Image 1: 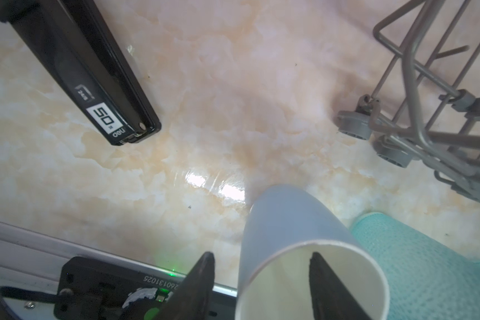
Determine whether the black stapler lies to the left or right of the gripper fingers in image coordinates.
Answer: left
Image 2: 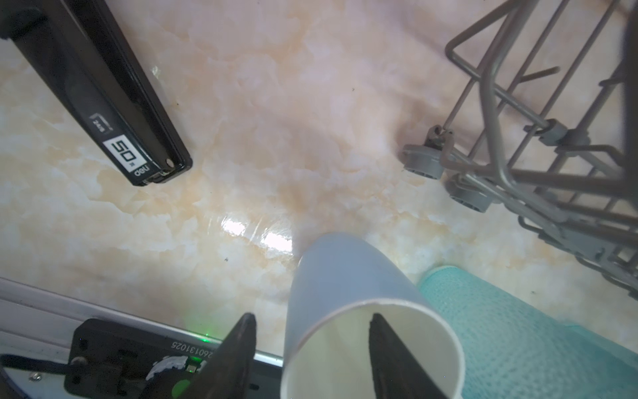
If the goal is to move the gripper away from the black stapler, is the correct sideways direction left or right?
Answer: right
